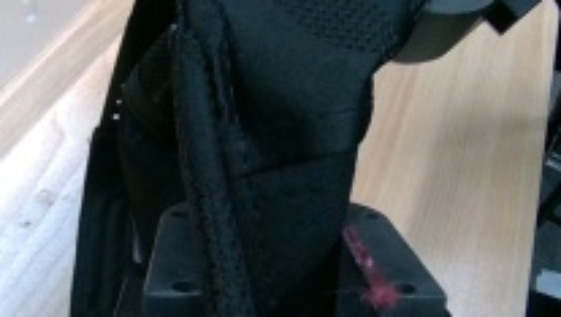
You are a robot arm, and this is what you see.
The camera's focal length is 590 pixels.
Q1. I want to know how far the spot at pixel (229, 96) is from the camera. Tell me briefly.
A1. Depth: 8.7 cm.

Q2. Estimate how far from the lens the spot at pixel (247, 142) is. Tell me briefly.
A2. 8.8 cm.

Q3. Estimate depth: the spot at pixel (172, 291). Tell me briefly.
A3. Somewhere near 7.6 cm.

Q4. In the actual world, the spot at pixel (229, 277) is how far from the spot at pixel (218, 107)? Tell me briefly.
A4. 2.5 cm or so.

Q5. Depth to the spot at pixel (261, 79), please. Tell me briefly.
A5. About 8.9 cm.

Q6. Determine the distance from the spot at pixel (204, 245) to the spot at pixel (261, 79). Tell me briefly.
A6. ~2.6 cm

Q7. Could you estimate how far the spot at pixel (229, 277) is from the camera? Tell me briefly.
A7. Approximately 7.6 cm.

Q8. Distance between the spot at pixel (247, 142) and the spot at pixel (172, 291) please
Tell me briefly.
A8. About 2.5 cm.

